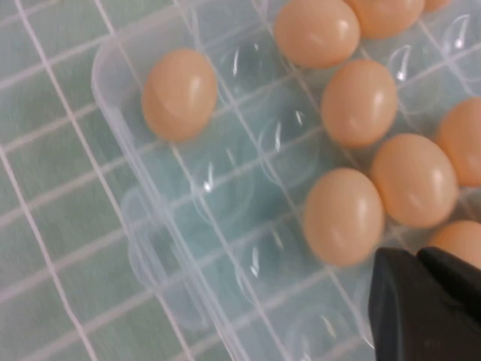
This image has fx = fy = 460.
1. Planning a pinch grasp on the orange-tan egg at (179, 97): how wide is it? I need it in m.
Close to 0.04 m.
